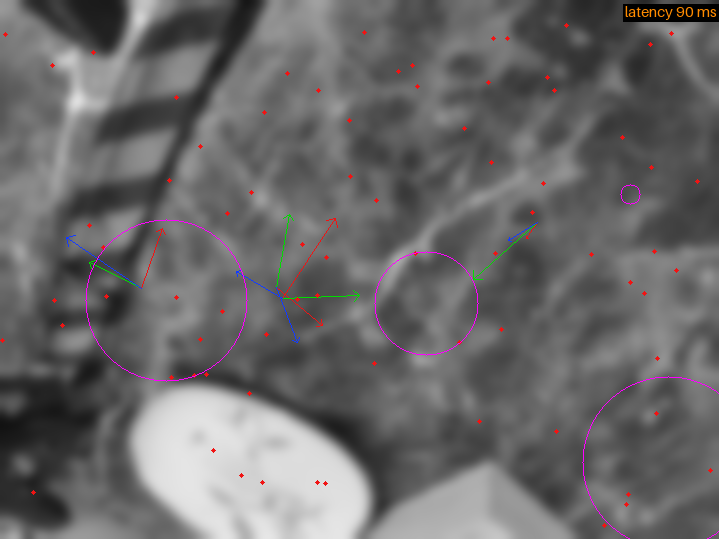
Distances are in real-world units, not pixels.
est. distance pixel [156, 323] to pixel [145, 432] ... 9.5 cm
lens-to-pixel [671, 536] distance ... 38.8 cm
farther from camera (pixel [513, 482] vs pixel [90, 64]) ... pixel [513, 482]
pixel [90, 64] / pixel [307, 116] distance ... 13.7 cm
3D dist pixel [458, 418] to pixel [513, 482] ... 7.5 cm
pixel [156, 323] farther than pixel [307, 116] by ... 8.8 cm
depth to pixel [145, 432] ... 39.6 cm
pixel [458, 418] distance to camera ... 36.1 cm
